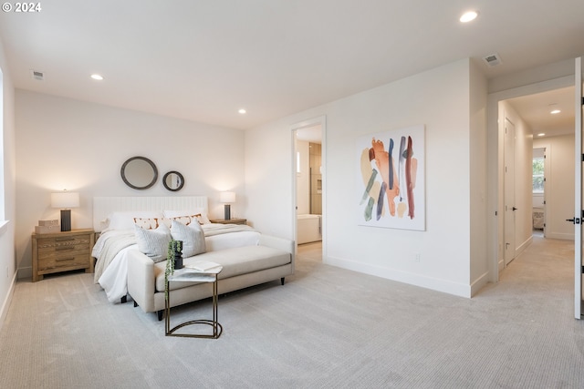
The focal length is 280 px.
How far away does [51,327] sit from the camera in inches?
97.7

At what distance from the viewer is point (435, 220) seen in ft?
11.3

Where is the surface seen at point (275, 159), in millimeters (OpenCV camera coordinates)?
(-339, -697, 5715)

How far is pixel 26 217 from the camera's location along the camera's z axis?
13.7 feet

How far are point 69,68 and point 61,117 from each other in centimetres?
143

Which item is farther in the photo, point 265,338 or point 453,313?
point 453,313

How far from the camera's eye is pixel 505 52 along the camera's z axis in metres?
2.99

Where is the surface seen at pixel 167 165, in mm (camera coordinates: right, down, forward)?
(-2387, -560, 5445)

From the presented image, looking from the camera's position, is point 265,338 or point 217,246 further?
point 217,246

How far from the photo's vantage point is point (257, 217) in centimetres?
614

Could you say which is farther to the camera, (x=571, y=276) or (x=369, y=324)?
(x=571, y=276)

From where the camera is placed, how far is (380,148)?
3924mm

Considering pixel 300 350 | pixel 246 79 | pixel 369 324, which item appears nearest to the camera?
pixel 300 350

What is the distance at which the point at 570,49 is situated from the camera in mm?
2936

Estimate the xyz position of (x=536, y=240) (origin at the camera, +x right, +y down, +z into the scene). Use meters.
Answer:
(5.72, 1.09, 6.66)

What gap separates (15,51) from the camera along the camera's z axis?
2963 mm

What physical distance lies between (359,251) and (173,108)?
3932 millimetres

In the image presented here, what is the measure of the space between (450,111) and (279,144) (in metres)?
3.10

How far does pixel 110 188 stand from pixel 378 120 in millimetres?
4483

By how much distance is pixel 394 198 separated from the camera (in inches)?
149

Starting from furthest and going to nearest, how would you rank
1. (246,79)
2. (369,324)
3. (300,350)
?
(246,79) > (369,324) > (300,350)

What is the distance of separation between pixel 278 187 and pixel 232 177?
132 cm

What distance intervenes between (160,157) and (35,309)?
311 cm
